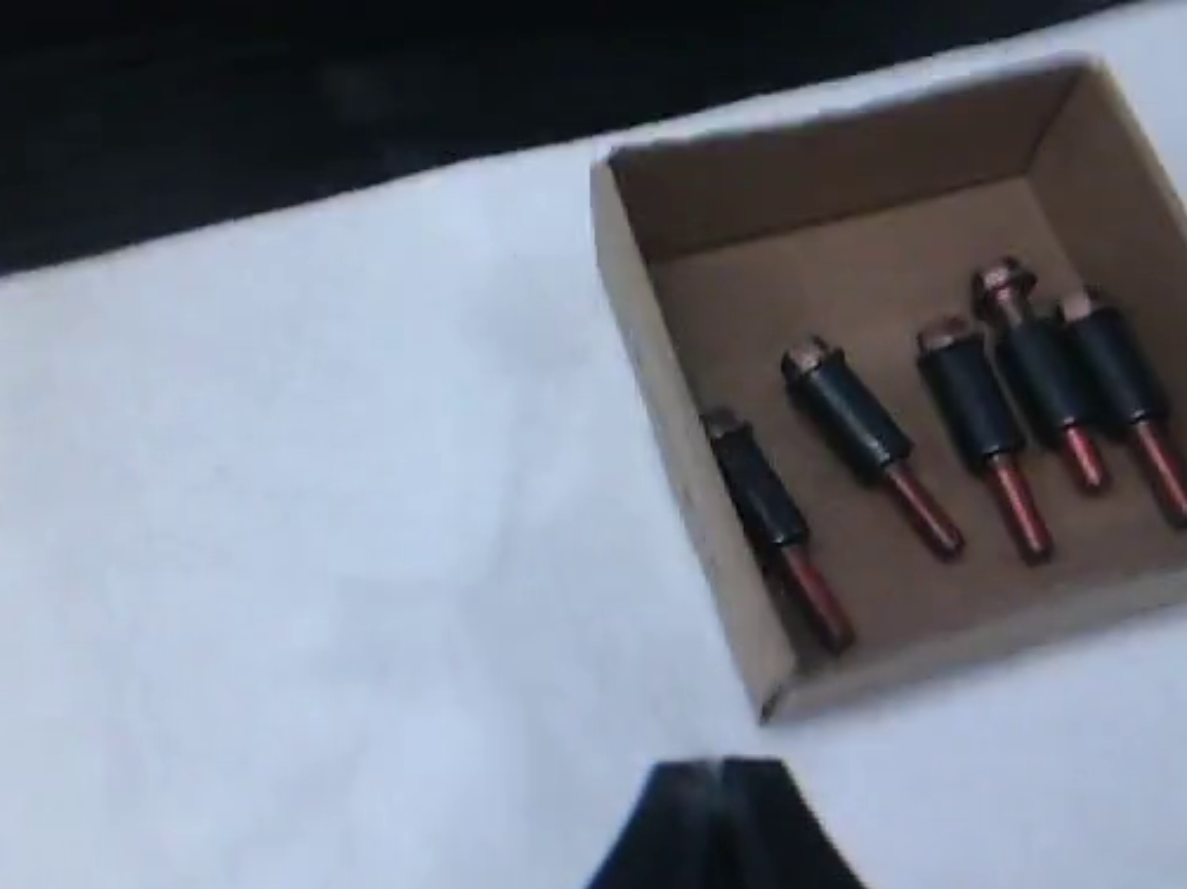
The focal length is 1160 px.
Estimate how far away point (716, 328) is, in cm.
34.4
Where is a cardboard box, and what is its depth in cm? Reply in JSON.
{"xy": [874, 258], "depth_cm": 35.7}
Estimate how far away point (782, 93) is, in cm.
37.8
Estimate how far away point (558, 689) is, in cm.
30.3
